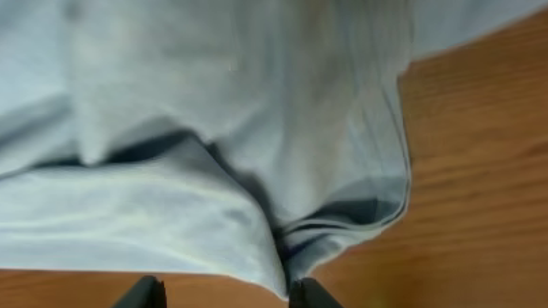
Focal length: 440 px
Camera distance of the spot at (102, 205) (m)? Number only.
0.207

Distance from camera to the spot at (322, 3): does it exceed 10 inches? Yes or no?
No

